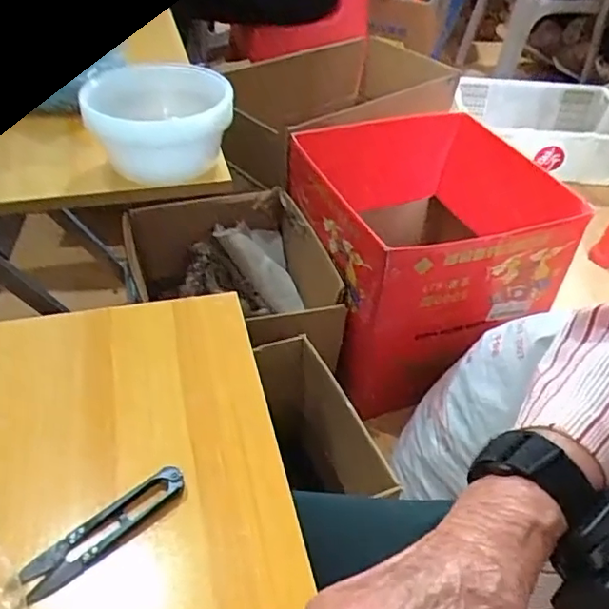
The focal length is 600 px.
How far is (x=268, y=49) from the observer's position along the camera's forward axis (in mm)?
1800

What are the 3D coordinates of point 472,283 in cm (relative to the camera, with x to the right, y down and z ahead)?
(24.4, -3.1, 87.8)

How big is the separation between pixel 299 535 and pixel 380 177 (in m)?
0.92

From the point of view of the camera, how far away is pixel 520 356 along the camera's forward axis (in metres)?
0.67

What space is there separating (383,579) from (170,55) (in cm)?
86.0

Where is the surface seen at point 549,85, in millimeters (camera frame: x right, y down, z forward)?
(715, -640, 1763)

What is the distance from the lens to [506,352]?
704 mm

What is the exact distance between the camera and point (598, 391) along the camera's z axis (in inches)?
10.75

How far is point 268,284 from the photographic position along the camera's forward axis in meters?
1.04

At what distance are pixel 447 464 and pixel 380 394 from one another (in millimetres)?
272

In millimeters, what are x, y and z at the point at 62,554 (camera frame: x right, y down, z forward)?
(-131, 135, 326)

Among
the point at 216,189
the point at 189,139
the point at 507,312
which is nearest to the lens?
the point at 189,139

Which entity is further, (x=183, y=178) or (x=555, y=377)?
(x=183, y=178)

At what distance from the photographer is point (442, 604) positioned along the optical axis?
0.21 meters

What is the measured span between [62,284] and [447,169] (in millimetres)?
781

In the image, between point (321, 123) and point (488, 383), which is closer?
point (488, 383)

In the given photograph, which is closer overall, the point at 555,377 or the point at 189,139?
the point at 555,377

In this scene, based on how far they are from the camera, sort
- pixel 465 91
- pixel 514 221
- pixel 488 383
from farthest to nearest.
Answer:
pixel 465 91, pixel 514 221, pixel 488 383

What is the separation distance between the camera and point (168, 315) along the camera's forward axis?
18.48 inches

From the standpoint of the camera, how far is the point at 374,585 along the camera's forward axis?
0.716 feet

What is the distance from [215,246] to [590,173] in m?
1.15

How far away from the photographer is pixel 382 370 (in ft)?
3.25

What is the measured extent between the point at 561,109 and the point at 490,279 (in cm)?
121.3
